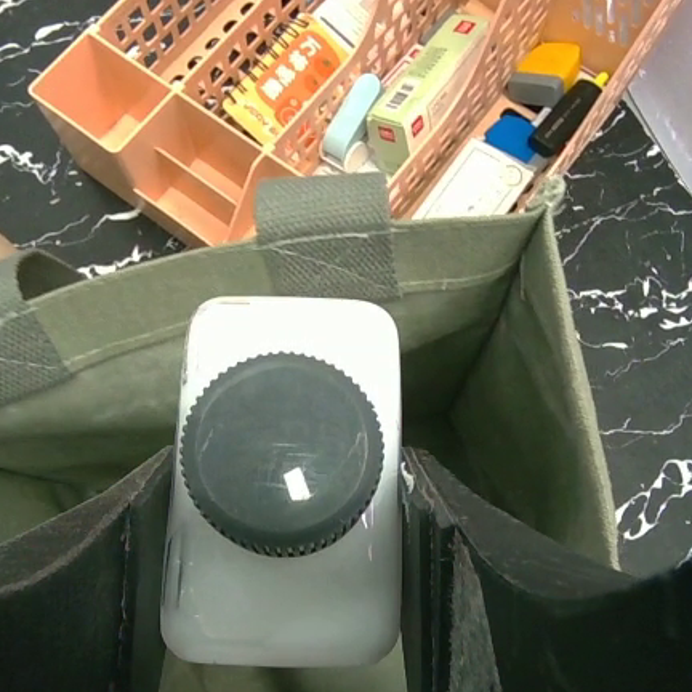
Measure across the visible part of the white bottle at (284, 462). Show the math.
Actual size ≈ 7.3 cm
Edge pixels: (279, 666), (289, 298)
Apparent size = √((289 − 279)² + (666 − 298)²) = 368 px
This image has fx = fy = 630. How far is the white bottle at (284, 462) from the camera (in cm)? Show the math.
Depth = focal length × actual size ÷ apparent size = 630 × 7.3 ÷ 368 = 12.5 cm
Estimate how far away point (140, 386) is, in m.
0.21
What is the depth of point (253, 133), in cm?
48.1
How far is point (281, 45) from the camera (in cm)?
48.3
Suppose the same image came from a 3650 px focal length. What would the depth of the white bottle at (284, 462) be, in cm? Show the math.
Depth = focal length × actual size ÷ apparent size = 3650 × 7.3 ÷ 368 = 72.4 cm
